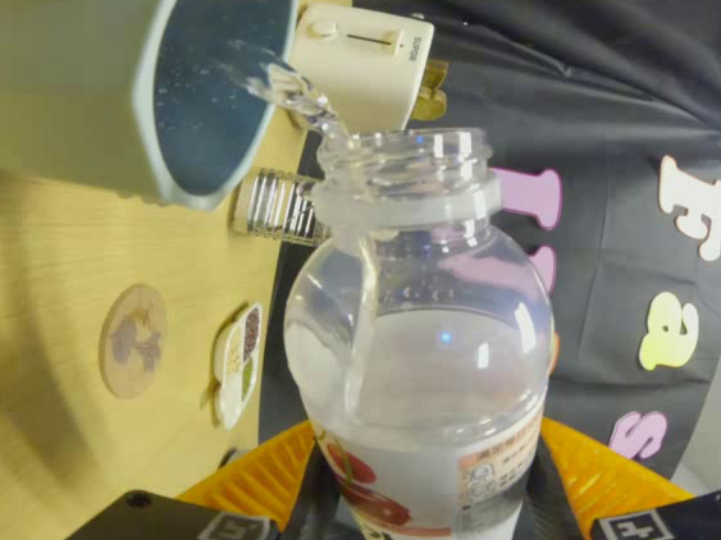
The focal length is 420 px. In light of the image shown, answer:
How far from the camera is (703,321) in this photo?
3.191 feet

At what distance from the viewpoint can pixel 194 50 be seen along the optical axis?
106mm

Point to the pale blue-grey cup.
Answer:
(112, 59)

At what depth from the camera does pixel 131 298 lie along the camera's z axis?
225 mm

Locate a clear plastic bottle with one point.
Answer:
(419, 353)

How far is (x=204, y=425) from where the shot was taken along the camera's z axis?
0.38 meters

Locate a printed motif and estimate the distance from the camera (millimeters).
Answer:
[133,341], 231 millimeters

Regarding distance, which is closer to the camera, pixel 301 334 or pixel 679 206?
pixel 301 334

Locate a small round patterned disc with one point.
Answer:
(238, 364)

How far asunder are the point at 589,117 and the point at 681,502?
1157mm

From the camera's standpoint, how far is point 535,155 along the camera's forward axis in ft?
2.99

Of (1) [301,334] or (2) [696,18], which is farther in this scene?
(2) [696,18]

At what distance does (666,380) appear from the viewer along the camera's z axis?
3.104 ft

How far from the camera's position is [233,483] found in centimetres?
9.9

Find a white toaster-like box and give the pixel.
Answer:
[365,62]

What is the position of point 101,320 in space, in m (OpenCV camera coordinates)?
(-0.142, 0.032, 0.195)

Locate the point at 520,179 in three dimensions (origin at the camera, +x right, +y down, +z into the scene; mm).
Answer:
(366, -242, 903)

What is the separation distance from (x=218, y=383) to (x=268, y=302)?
25.3 centimetres

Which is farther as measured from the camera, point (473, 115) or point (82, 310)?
point (473, 115)

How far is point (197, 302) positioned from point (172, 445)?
0.14m

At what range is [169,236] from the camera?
0.28 metres

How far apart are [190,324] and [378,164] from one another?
30.7 cm
